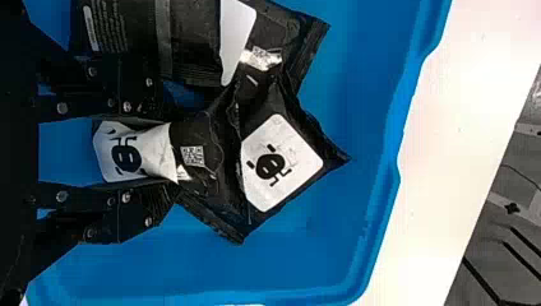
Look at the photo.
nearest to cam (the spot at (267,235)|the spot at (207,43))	The spot at (207,43)
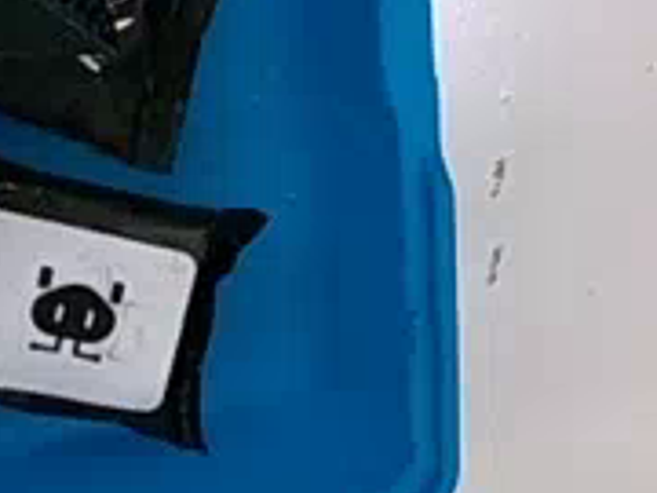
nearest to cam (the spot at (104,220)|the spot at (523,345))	The spot at (104,220)
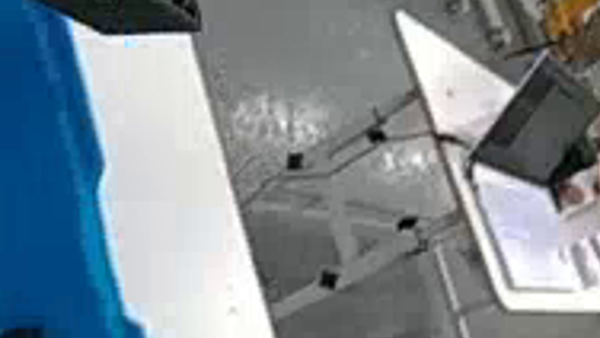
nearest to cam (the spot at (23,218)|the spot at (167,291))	The spot at (23,218)
